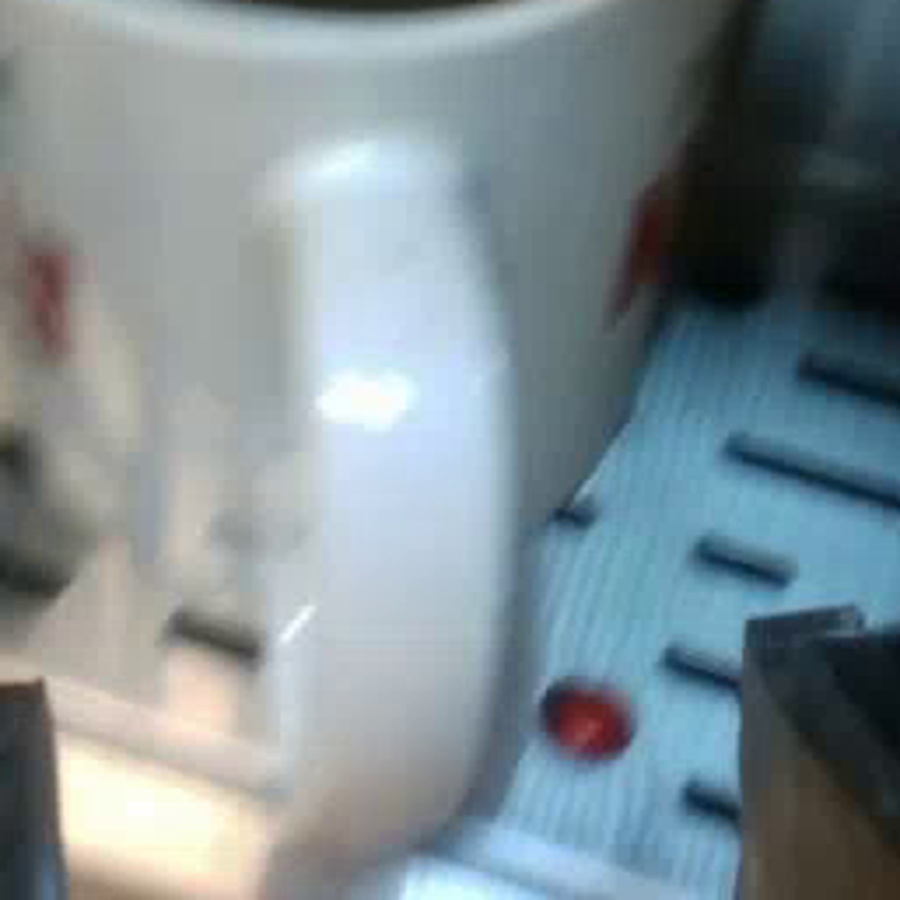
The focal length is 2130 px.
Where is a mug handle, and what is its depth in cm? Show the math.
Pixel: (400, 369)
Edge pixels: (305, 499), (512, 497)
Apparent size = √((512 − 305)² + (499 − 497)²) = 207 px
Actual size ≈ 1.6 cm
Distance from the camera = focal length × actual size / apparent size = 2130 × 1.6 / 207 = 16.5 cm
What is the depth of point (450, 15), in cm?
17.4
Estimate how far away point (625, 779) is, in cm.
23.6
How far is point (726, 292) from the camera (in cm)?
27.8
